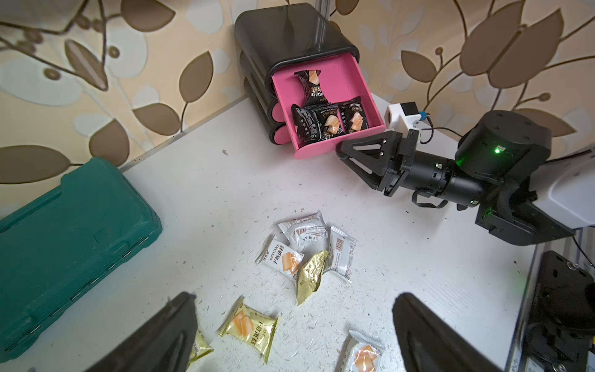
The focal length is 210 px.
If the end effector should aim straight at the yellow packet at pixel (246, 324), what in-plane move is needed?
Answer:
2.8 inches to the left and 8.3 inches down, then it's aligned.
If the end effector should aim straight at the black packet at pixel (308, 75), what in-plane move is needed?
Answer:
0.9 inches to the right and 3.3 inches up, then it's aligned.
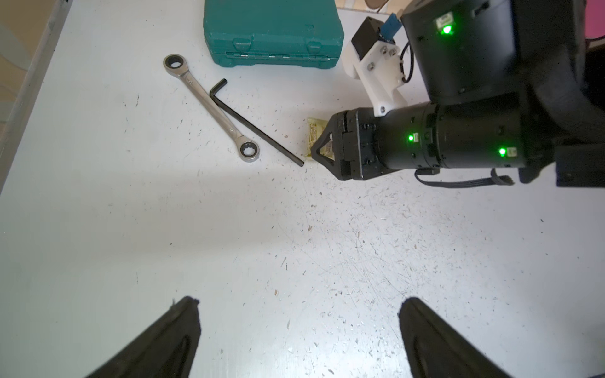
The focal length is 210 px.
If the end effector should aim straight at the silver wrench, what in-plane move is needed?
Answer:
8.6 inches to the left and 4.0 inches up, then it's aligned.
